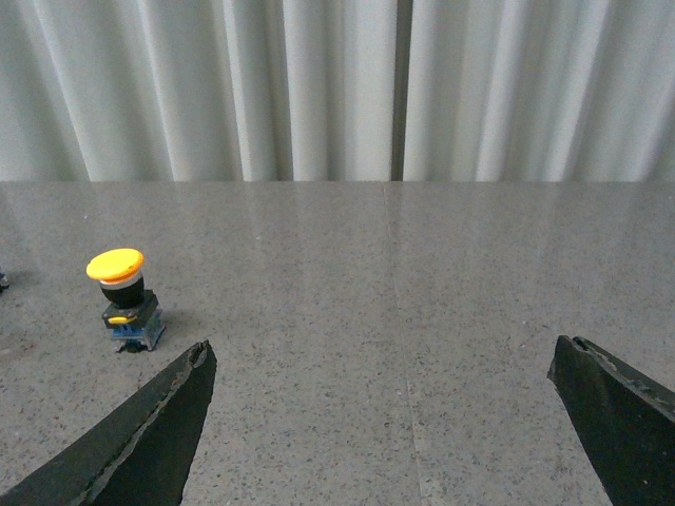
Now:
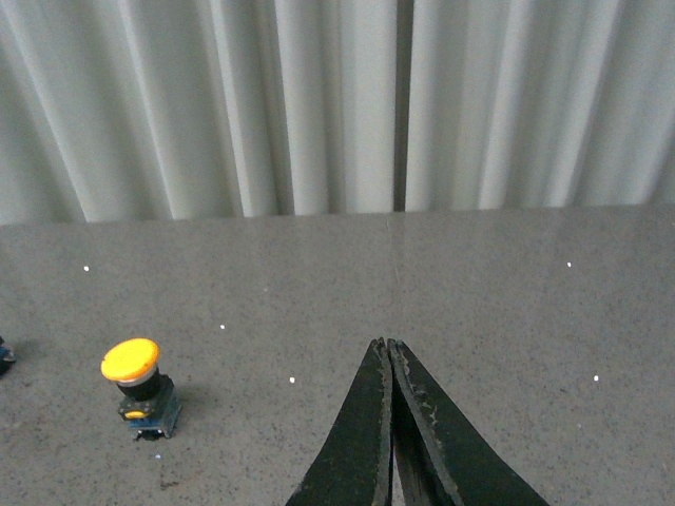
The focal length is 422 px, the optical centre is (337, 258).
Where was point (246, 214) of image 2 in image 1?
[245, 179]
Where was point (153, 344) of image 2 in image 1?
[139, 253]
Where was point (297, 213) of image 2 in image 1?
[296, 179]
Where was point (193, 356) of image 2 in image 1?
[181, 288]
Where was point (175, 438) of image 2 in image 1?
[156, 351]
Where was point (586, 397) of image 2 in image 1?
[568, 333]
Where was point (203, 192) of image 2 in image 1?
[204, 156]
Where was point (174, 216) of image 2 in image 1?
[175, 178]
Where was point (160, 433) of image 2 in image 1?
[143, 346]
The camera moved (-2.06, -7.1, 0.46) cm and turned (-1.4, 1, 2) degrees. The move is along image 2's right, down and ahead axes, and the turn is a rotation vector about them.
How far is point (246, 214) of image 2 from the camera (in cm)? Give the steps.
Same point in image 1: (245, 179)
Lens distortion: small
Without the rotation = (245, 179) rotated by (1.4, -1, -2) degrees = (234, 171)
Shift in y = 171 - 214 = -43 px
Pixels from centre = 171 - 258 = -87 px
Depth = (focal length * move down - pixels from centre * move ahead) / shift = (422 * (-7.1) - (-87) * 0.46) / (-43) = (-2996.2 - (-40.02)) / (-43) = -2956.18 / (-43) = 68.7 cm
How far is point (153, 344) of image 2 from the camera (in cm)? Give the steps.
Same point in image 1: (139, 253)
Lens distortion: small
Without the rotation = (139, 253) rotated by (1.4, -1, -2) degrees = (130, 250)
Shift in y = 250 - 344 = -94 px
Pixels from centre = 250 - 258 = -8 px
Depth = (focal length * move down - pixels from centre * move ahead) / shift = (422 * (-7.1) - (-8) * 0.46) / (-94) = (-2996.2 - (-3.68)) / (-94) = -2992.52 / (-94) = 31.8 cm
